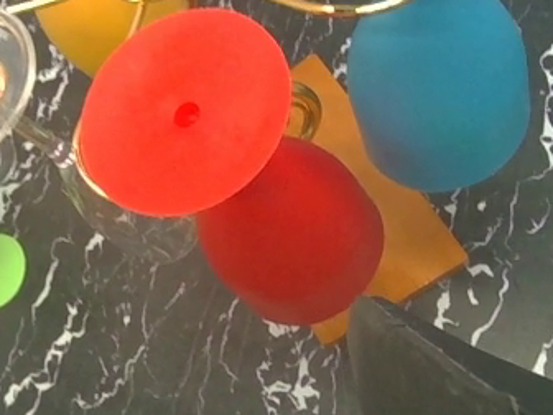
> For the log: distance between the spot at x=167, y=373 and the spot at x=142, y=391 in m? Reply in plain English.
0.027 m
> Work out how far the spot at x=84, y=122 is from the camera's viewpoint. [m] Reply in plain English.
Approximately 0.244 m.
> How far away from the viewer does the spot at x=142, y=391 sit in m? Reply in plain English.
The depth is 0.580 m.
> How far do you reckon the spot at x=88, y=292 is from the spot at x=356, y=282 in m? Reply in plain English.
0.346 m or so.
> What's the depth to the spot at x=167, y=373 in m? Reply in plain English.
0.579 m or so.
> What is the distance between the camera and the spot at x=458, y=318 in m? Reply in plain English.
Estimated at 0.531 m.
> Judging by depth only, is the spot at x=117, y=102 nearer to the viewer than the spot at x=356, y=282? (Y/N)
Y
